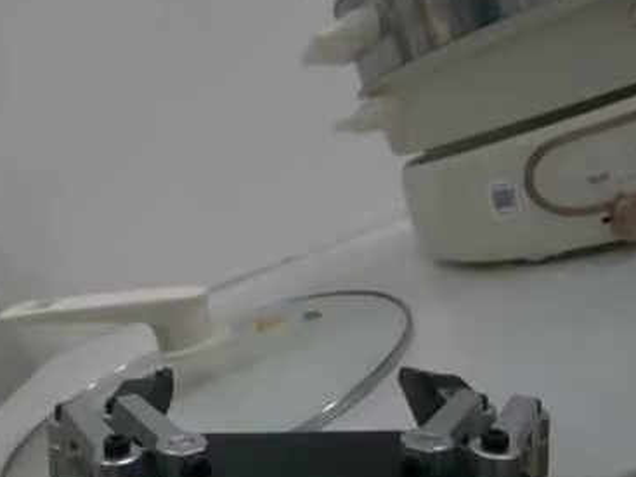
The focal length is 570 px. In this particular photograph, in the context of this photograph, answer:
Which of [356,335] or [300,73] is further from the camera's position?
[300,73]

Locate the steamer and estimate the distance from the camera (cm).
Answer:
(598, 129), 34.1 cm

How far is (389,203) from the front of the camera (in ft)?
2.67

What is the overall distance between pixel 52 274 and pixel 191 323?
18.18 inches

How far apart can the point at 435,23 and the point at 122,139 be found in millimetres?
493

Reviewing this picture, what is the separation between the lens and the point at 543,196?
1.186 ft

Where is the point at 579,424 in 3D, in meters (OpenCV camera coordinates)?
(0.090, 0.064, 0.207)

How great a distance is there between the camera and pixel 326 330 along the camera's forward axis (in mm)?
397

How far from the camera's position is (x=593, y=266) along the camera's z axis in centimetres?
35.3

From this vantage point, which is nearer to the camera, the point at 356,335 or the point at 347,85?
the point at 356,335

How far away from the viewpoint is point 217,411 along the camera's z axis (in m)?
0.32

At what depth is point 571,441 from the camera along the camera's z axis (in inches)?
7.82

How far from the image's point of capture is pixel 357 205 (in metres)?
0.81

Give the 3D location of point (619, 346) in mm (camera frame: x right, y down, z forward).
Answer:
(124, 45, 251)

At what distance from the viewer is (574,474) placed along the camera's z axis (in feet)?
0.60

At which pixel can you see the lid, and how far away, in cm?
[271, 354], 38.6 cm

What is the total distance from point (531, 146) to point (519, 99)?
0.03m

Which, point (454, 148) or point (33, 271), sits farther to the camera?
point (33, 271)

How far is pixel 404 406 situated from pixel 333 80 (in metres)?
0.59
